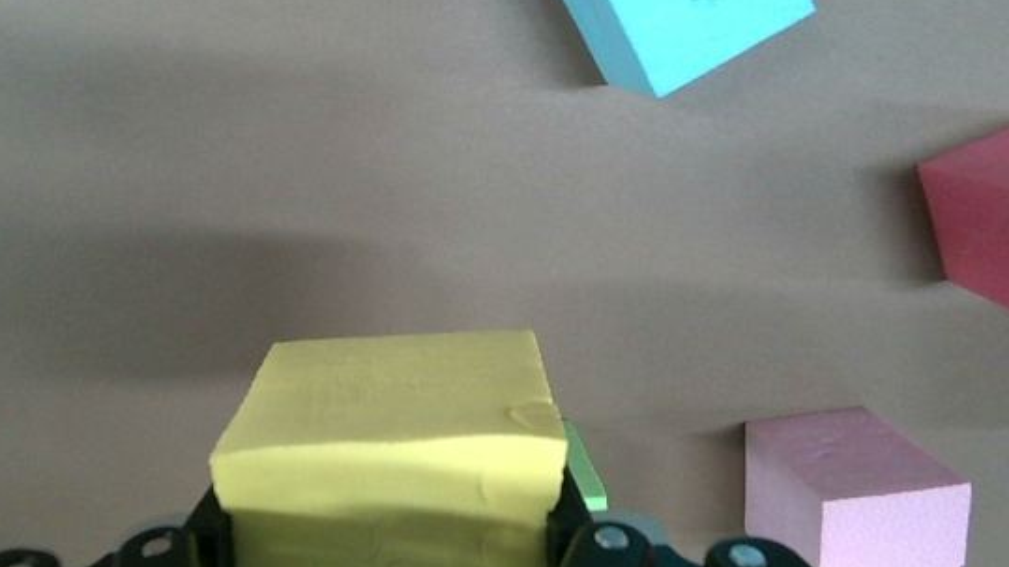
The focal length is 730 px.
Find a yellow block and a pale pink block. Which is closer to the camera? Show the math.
Yellow block: pixel (388, 470), depth: about 12.2 cm
Pale pink block: pixel (841, 489), depth: about 28.2 cm
Comparison: 12.2 < 28.2
Closer to the camera: yellow block
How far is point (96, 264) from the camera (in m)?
0.296
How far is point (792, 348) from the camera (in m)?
0.328
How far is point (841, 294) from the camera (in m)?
0.324
